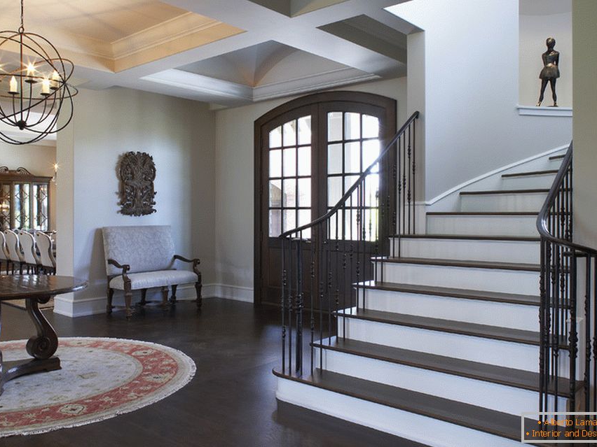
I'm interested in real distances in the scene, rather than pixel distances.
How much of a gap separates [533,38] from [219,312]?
561 centimetres

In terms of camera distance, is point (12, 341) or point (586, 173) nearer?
point (586, 173)

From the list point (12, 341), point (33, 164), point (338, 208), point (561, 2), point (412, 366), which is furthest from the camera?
point (33, 164)

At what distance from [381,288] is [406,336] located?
479mm

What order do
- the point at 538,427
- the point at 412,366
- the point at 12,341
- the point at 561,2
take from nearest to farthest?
the point at 538,427, the point at 412,366, the point at 12,341, the point at 561,2

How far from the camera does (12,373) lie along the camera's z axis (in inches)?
159

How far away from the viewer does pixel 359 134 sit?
258 inches

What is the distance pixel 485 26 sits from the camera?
18.1 ft

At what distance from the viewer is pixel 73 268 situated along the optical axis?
6.62 m

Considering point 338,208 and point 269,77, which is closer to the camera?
point 338,208

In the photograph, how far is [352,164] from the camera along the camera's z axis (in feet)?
21.6

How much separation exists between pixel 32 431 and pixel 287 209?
4611 mm

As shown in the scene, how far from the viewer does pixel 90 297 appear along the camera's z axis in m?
6.75

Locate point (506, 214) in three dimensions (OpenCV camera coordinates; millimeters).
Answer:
(1679, -74, 4523)

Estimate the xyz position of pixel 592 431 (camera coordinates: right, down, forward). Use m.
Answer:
(1.46, 1.04, 2.78)

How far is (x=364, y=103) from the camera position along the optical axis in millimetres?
6507

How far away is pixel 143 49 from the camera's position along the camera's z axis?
551cm

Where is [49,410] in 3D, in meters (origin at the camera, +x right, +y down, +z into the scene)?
(-1.56, 1.18, 3.46)

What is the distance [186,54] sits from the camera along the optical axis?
5.27 m

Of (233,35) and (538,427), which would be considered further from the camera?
(233,35)

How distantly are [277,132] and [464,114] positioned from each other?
9.38 ft

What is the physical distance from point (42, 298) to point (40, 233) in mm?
4713

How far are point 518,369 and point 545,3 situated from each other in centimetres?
609
